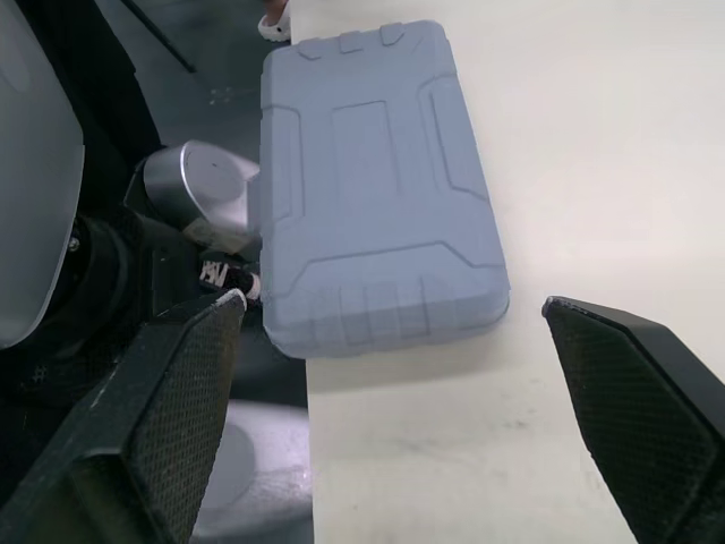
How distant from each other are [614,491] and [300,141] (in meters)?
0.209

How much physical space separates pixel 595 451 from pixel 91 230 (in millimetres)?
290

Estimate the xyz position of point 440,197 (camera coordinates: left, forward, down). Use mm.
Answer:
(-36, 210, -36)

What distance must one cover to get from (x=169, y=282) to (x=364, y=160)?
181 millimetres

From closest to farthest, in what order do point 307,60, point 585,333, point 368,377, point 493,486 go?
point 585,333, point 493,486, point 368,377, point 307,60

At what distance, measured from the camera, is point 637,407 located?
69 millimetres

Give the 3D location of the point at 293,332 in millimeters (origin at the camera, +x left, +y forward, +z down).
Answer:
(32, 203, 27)

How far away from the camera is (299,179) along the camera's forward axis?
227mm

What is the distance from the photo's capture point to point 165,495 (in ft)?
0.199

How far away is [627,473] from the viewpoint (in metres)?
0.072

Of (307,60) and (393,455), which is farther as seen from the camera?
(307,60)

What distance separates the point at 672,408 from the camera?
61mm

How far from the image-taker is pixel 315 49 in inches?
10.32

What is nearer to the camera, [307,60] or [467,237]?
[467,237]

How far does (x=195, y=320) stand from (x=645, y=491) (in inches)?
3.01

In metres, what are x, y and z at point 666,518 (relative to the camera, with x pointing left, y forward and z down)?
(-0.044, 0.063, 0.035)

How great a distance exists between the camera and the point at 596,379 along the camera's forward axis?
8.1 centimetres

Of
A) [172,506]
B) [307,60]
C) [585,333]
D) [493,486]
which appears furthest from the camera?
[307,60]

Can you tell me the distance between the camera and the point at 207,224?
16.12 inches

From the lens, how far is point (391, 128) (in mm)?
230

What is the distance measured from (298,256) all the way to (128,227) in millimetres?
165

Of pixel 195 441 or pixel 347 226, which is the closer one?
pixel 195 441
